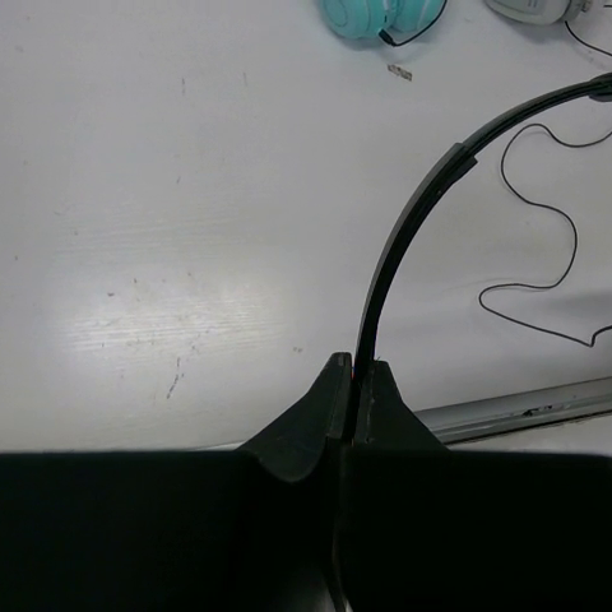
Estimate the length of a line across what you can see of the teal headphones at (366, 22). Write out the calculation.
Actual size ≈ 11.4 cm
Opposite edges: (328, 22), (432, 22)
Size in pixels = 432 - 328 = 104 px
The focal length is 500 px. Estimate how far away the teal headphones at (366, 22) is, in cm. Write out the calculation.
Depth = focal length · actual size / size in pixels = 500 · 11.4 / 104 = 54.8 cm
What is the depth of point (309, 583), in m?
0.07
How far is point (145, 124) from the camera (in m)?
0.51
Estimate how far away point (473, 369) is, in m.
0.56
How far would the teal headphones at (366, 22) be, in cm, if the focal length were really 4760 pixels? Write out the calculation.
Depth = focal length · actual size / size in pixels = 4760 · 11.4 / 104 = 521.8 cm
